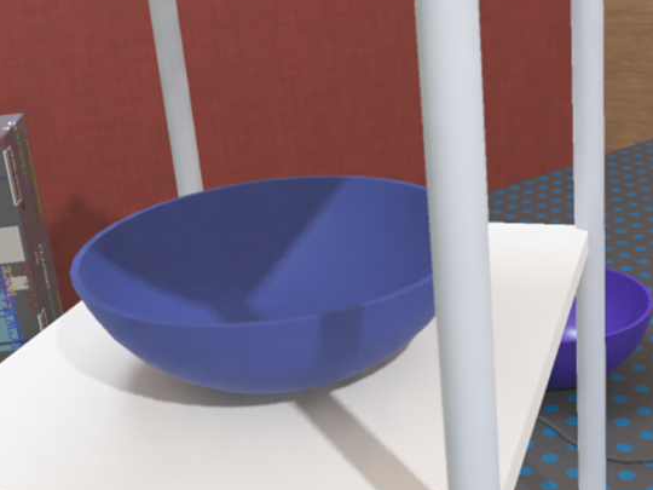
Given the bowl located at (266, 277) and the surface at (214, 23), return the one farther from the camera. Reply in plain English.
Ranking the bowl located at (266, 277) and the surface at (214, 23) by depth, the farther comes out as the surface at (214, 23).

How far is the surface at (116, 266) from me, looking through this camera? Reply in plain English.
Measured from the camera, the surface at (116, 266) is 43.6cm away.

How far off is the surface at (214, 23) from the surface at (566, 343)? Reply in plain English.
Going straight from the surface at (566, 343) to the surface at (214, 23) covers 54.7cm.

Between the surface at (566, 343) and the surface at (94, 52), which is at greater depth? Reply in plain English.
In this photo, of the surface at (566, 343) and the surface at (94, 52), the more distant one is the surface at (94, 52).

